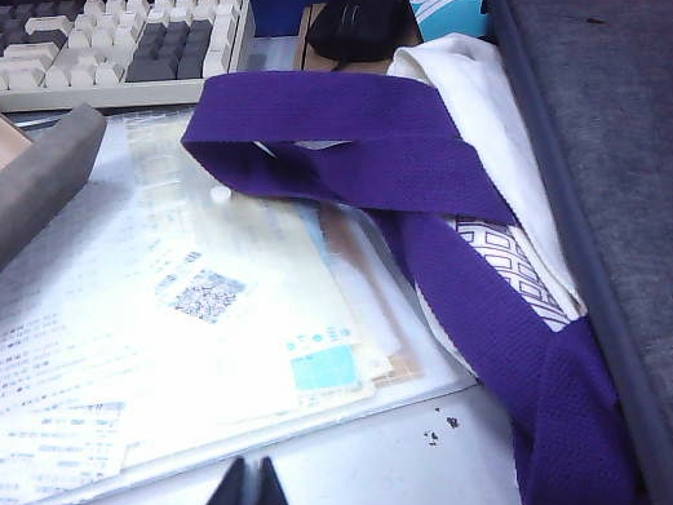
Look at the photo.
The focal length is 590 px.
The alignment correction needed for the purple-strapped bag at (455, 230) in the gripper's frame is 7 cm to the right and 4 cm down.
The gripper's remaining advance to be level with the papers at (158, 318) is 15 cm.
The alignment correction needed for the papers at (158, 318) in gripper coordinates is 6 cm to the left and 9 cm down.
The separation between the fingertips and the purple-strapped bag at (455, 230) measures 17 cm.
